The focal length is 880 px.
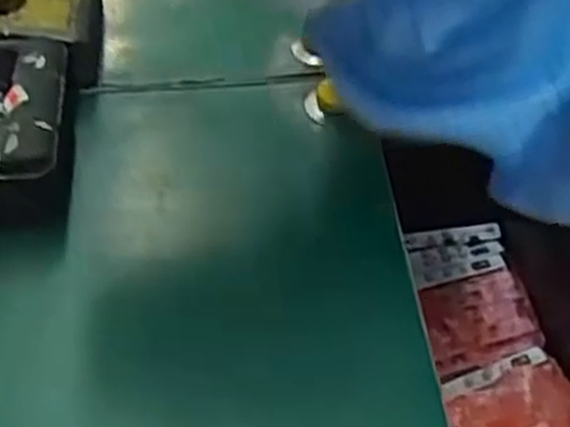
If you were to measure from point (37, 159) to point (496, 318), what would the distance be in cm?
96.2

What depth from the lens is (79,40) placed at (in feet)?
1.231

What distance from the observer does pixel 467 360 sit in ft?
3.720

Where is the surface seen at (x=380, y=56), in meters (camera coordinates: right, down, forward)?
(0.032, -0.054, 0.307)

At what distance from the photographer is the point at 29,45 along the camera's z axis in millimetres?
364

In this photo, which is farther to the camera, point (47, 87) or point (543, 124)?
point (47, 87)

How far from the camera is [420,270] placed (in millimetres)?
1214

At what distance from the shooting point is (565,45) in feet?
0.958

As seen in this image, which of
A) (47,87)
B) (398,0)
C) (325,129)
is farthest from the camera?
(325,129)

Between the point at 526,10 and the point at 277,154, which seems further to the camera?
the point at 277,154

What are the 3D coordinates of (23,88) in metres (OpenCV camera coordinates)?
(-0.101, -0.049, 0.337)

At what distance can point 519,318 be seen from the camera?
1.187 meters

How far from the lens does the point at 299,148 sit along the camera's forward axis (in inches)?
15.76

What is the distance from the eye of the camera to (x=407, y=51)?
30.5 cm

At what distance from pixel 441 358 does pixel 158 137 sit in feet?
2.625

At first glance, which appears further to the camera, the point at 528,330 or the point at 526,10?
the point at 528,330

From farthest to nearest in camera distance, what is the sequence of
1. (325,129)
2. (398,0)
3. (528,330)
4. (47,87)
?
(528,330) → (325,129) → (47,87) → (398,0)

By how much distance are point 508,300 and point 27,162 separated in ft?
3.276

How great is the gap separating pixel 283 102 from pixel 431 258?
0.899 m

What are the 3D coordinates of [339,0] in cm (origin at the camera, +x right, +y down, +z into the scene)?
(1.7, -6.7, 28.4)

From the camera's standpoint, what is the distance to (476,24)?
0.295 meters

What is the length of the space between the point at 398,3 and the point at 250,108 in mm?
110

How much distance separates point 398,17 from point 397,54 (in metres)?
0.016
